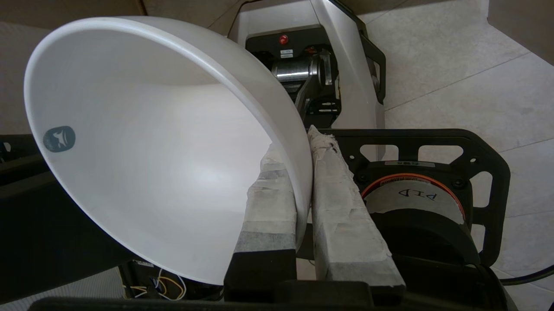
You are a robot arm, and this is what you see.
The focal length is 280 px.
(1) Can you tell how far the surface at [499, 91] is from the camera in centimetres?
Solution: 97
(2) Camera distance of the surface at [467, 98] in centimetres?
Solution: 101
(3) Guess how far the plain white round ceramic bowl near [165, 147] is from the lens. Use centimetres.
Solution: 19
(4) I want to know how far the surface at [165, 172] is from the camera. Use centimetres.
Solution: 20
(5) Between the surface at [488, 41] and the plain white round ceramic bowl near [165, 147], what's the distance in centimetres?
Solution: 111
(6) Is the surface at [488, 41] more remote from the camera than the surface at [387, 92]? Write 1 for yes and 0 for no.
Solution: 0
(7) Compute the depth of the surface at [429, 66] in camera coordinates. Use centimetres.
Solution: 100
